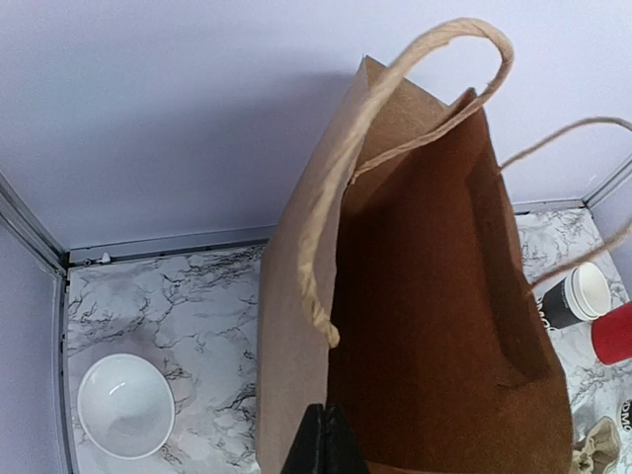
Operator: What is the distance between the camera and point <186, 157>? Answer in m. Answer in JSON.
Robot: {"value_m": 0.342}
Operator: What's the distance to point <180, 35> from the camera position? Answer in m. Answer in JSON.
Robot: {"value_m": 0.219}
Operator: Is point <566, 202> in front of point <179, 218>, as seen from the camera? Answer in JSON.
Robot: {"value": false}
